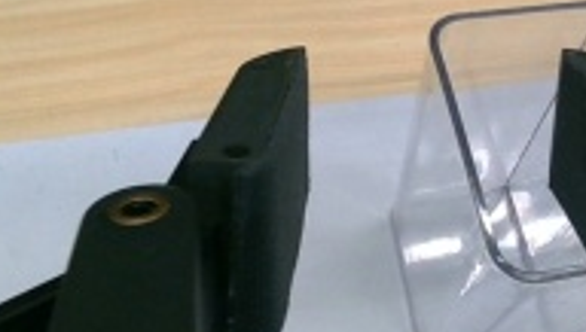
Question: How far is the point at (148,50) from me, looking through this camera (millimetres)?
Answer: 292 millimetres

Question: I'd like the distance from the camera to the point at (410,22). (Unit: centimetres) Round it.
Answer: 29 centimetres

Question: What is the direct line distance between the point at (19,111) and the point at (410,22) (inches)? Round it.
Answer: 7 inches

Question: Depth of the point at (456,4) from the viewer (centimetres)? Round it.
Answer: 29 centimetres

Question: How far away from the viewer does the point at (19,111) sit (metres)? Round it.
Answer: 0.28 metres

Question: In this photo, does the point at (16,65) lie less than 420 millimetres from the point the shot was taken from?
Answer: yes

